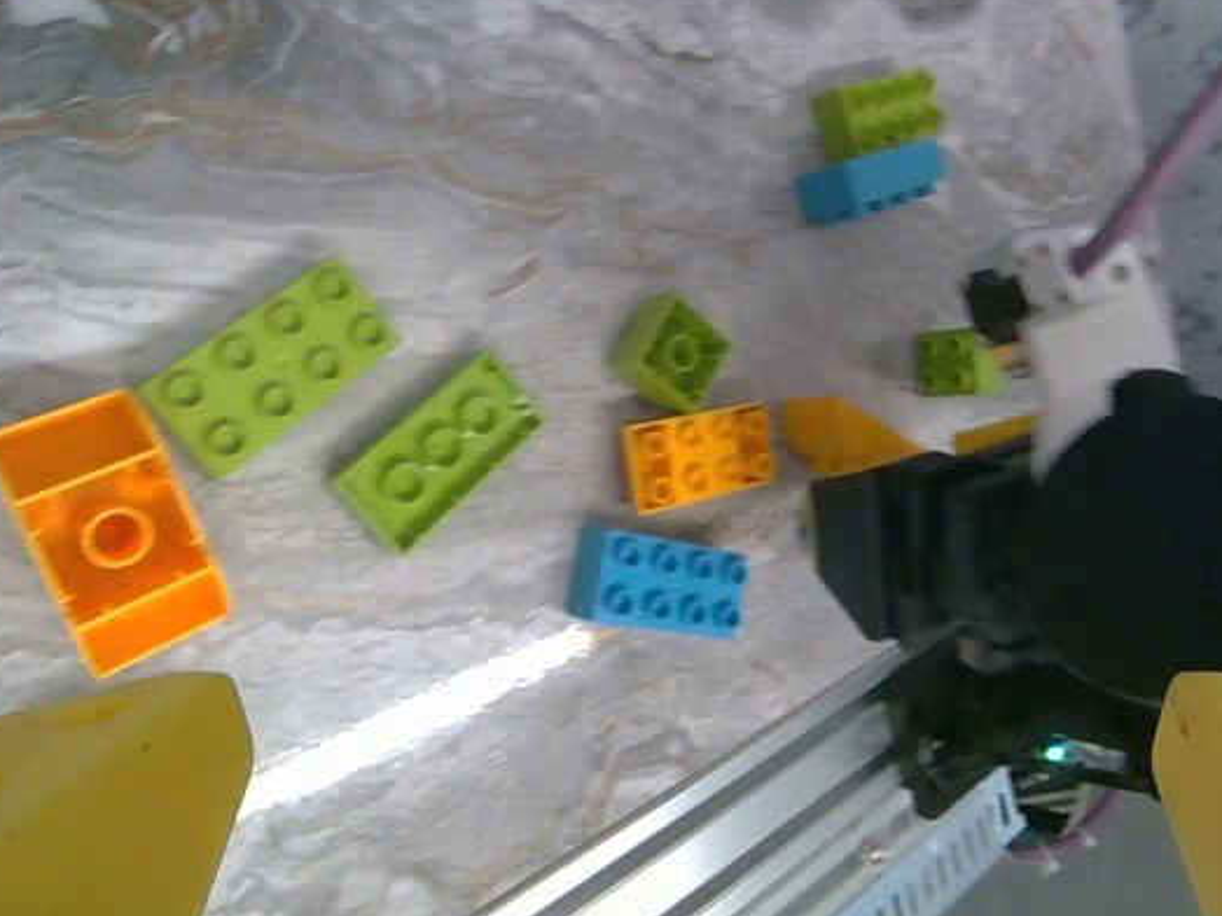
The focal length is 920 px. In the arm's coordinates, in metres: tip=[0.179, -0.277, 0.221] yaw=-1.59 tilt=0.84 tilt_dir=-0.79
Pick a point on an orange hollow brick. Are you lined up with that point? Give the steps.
Orange hollow brick: pixel (85, 473)
Where the gripper would land, going straight down: (247, 574)
Gap right in the image ≈ -0.044 m
Gap up in the image ≈ 0.028 m
Image right, in the arm's axes = (cos(yaw), sin(yaw)) = (cos(-1.59), sin(-1.59)) = (-0.019, -1.000)
Image up, in the arm's axes = (-sin(yaw), cos(yaw)) = (1.000, -0.019)
Move = gap right × image right + gap up × image up = -0.044 × (-0.019, -1.000) + 0.028 × (1.000, -0.019) = (0.029, 0.043) m
Target = tip + move = (0.179, -0.277) + (0.029, 0.043) = (0.208, -0.234) m
Length of the move = √(0.029² + 0.043²) = 0.052 m
Lined up (within 0.02 m)? 0.052 ≥ 0.02, so no
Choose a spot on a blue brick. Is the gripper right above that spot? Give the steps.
Blue brick: pixel (636, 578)
Where the gripper would land, going straight down: (247, 574)
Gap right in the image ≈ 0.121 m
Gap up in the image ≈ -0.007 m
Image right, in the arm's axes = (cos(yaw), sin(yaw)) = (cos(-1.59), sin(-1.59)) = (-0.019, -1.000)
Image up, in the arm's axes = (-sin(yaw), cos(yaw)) = (1.000, -0.019)
Move = gap right × image right + gap up × image up = 0.121 × (-0.019, -1.000) + (-0.007) × (1.000, -0.019) = (-0.009, -0.121) m
Target = tip + move = (0.179, -0.277) + (-0.009, -0.121) = (0.170, -0.398) m
Length of the move = √((-0.009)² + (-0.121)²) = 0.121 m
Lined up (within 0.02 m)? 0.121 ≥ 0.02, so no
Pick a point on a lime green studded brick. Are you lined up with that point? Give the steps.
Lime green studded brick: pixel (875, 115)
Where the gripper would land, going straight down: (247, 574)
Gap right in the image ≈ 0.241 m
Gap up in the image ≈ 0.188 m
Image right, in the arm's axes = (cos(yaw), sin(yaw)) = (cos(-1.59), sin(-1.59)) = (-0.019, -1.000)
Image up, in the arm's axes = (-sin(yaw), cos(yaw)) = (1.000, -0.019)
Move = gap right × image right + gap up × image up = 0.241 × (-0.019, -1.000) + 0.188 × (1.000, -0.019) = (0.183, -0.245) m
Target = tip + move = (0.179, -0.277) + (0.183, -0.245) = (0.362, -0.522) m
Length of the move = √(0.183² + (-0.245)²) = 0.306 m
Lined up (within 0.02 m)? 0.306 ≥ 0.02, so no
